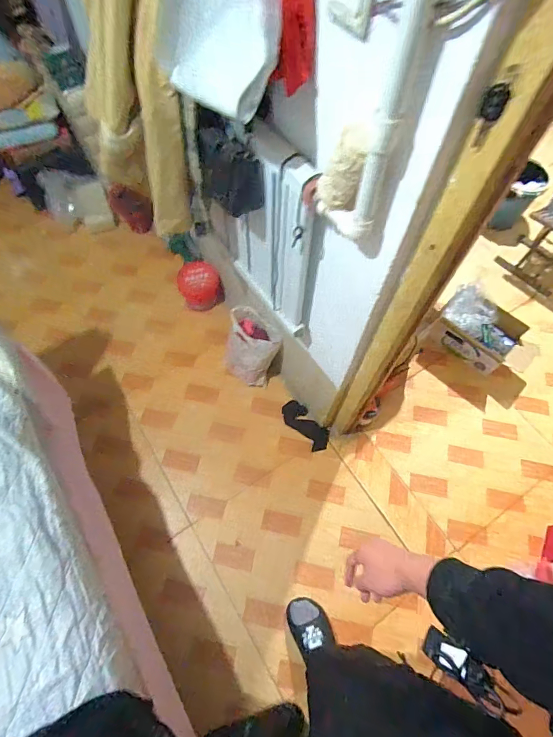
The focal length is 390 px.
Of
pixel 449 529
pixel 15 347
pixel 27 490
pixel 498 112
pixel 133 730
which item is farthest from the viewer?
pixel 449 529

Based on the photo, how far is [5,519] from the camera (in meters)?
0.877

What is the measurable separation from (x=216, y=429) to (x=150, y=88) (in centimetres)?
121.3

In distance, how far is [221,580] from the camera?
4.782 ft

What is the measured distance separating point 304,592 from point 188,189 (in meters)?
1.367

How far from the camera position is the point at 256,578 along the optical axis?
1.448m

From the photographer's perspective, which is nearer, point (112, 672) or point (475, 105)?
point (475, 105)

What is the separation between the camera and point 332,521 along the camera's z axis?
151.8cm

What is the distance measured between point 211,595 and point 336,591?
1.493 ft

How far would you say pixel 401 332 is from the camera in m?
0.925

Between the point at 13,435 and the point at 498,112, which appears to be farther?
the point at 13,435

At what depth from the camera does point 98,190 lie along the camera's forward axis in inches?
75.94

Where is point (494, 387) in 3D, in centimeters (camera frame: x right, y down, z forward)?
(100.9, 8.6, 182.1)

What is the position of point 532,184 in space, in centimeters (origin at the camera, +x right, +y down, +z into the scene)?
(137.8, -99.0, 210.8)

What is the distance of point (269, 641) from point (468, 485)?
947mm

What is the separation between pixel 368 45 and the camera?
21.56 inches

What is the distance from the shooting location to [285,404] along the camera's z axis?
1726 mm

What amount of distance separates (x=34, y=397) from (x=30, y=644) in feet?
1.951

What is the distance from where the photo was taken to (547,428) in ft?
5.734

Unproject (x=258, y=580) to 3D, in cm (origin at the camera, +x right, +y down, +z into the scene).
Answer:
(-6.5, 77.7, 144.2)

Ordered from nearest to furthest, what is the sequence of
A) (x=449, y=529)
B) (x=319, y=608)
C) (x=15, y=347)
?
(x=15, y=347), (x=319, y=608), (x=449, y=529)

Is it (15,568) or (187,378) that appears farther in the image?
(187,378)

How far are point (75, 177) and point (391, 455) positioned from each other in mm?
1974
